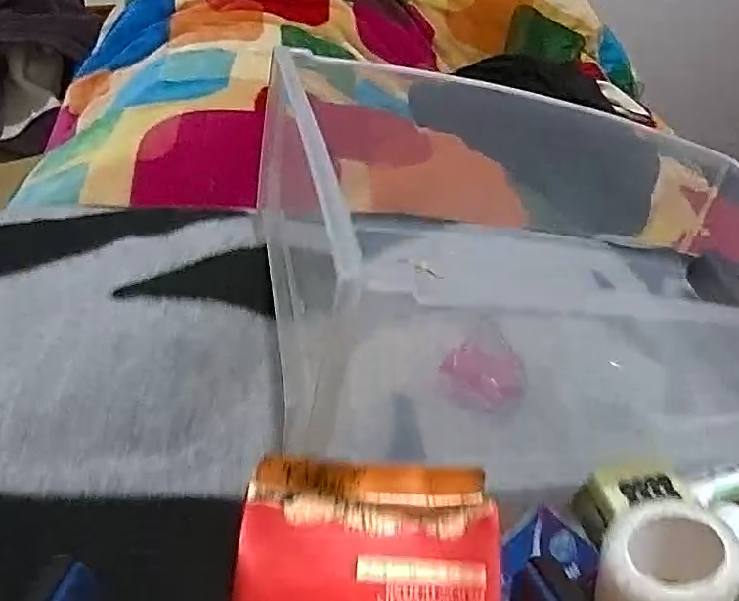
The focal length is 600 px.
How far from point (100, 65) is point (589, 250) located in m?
0.609

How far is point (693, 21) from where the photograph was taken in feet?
5.570

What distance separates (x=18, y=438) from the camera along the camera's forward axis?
140 millimetres

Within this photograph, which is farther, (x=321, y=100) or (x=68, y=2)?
(x=68, y=2)

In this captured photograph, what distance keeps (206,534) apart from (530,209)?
223 millimetres

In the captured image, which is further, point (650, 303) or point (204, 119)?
point (204, 119)

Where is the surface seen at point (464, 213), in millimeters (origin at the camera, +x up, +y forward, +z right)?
(43, 288, 46)

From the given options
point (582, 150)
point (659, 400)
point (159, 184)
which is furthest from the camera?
point (159, 184)

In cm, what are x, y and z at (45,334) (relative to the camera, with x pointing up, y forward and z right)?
(-0.8, 17.3, -10.3)

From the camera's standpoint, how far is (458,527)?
0.112 meters

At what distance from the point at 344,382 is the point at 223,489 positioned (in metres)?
0.052

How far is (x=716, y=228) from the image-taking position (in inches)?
12.03

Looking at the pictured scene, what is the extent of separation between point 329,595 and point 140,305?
0.121m

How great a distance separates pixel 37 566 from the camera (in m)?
0.114

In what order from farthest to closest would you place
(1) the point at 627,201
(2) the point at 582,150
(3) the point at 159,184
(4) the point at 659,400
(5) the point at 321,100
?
(3) the point at 159,184
(1) the point at 627,201
(2) the point at 582,150
(5) the point at 321,100
(4) the point at 659,400

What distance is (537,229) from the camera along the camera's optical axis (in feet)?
0.982

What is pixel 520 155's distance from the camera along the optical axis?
0.892 feet

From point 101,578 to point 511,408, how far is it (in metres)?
0.106

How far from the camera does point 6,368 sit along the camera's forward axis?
159mm

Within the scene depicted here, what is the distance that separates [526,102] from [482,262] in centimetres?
7.7

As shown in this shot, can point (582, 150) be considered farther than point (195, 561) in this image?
Yes

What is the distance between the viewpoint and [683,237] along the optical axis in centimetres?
32.1

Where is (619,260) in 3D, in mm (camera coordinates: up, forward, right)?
(26, 307, 135)
